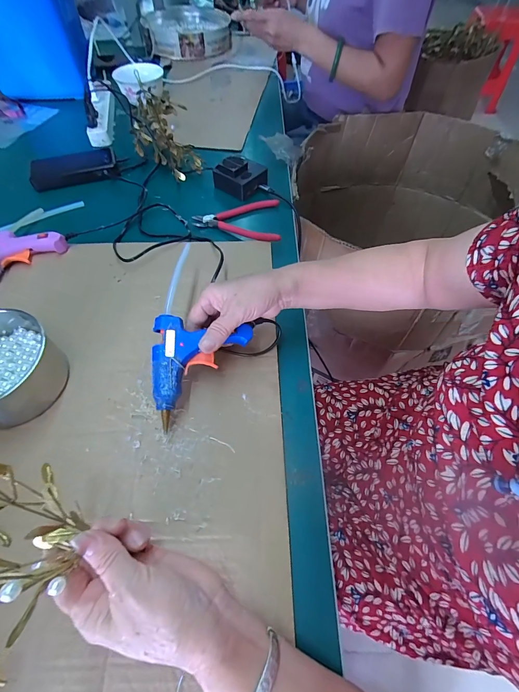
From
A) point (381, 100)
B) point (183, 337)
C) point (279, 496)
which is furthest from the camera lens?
point (381, 100)

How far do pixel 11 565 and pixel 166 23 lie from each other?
171.9 cm

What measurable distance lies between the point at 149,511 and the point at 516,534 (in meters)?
0.294

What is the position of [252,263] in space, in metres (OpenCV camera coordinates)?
(-0.010, -0.131, 0.489)

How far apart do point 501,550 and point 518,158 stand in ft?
3.236

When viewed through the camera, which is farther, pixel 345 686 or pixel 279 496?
pixel 279 496

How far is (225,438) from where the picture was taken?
33.6 cm

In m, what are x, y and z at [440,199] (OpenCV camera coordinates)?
(0.562, -0.454, 0.964)

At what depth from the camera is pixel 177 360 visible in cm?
33.1

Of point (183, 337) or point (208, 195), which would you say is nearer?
point (183, 337)

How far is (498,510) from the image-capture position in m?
0.219

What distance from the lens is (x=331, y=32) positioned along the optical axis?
2.754 feet

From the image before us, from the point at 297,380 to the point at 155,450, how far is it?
17.8cm

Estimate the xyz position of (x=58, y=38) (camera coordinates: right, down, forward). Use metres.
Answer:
(-0.497, -0.760, 0.769)

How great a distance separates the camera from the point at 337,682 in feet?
0.732

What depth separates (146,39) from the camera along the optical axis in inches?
42.89

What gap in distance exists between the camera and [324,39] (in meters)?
0.829

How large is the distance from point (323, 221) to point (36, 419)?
3.235 feet

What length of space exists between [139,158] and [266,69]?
0.617 metres

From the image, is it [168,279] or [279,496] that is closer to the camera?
[279,496]

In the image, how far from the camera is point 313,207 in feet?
3.336

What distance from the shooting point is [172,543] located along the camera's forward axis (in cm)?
28.5

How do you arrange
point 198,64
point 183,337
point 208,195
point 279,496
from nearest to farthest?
point 279,496 < point 183,337 < point 208,195 < point 198,64
